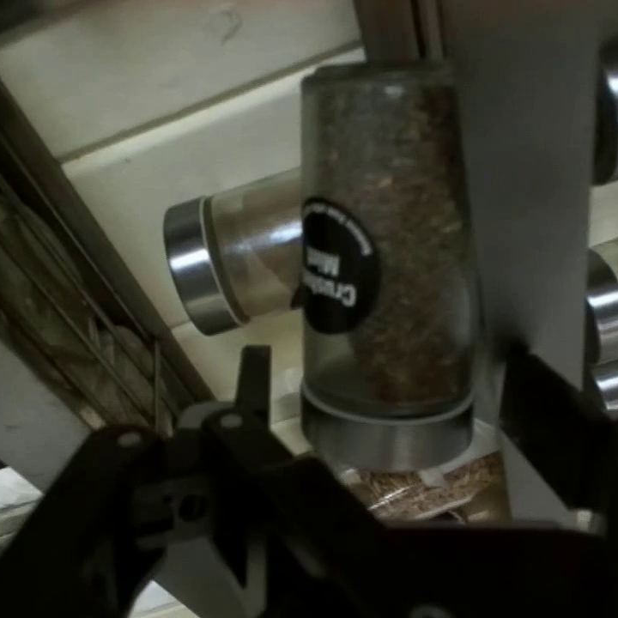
- Give me the width of the black-labelled jar near 388,329, please.
[1] 3.7 cm [2] 12.3 cm [3] 22.4 cm [4] 6.7 cm
- [1] 3.7 cm
- Tell me how far it is between the black-labelled jar near 388,329 and the label near 338,250.
[1] 8.3 cm [2] 4.2 cm [3] 16.8 cm [4] 2.1 cm
- [4] 2.1 cm
- What's the real length of the black-labelled jar near 388,329, longest dimension?
[1] 18.5 cm [2] 8.9 cm [3] 26.7 cm [4] 12.9 cm
- [2] 8.9 cm
- What's the range from the camera to the label near 338,250?
[1] 13.7 cm [2] 8.5 cm
- [1] 13.7 cm
- What's the biggest dimension of the label near 338,250?
[1] 0.9 cm [2] 2.8 cm [3] 1.6 cm
- [2] 2.8 cm
